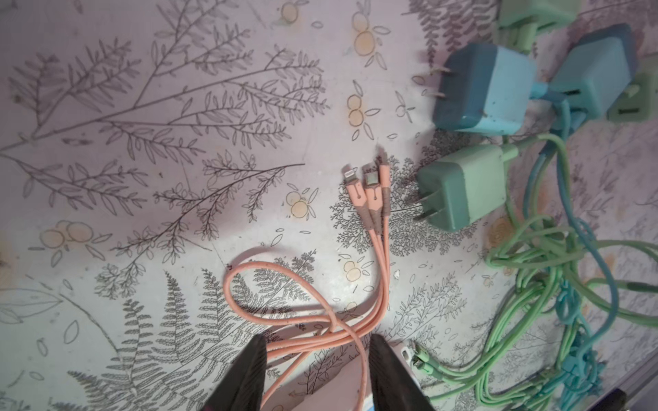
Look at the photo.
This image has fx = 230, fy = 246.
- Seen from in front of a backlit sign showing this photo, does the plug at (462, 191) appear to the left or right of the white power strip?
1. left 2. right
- 2. right
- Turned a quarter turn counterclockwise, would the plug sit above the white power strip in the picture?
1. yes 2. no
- 1. yes
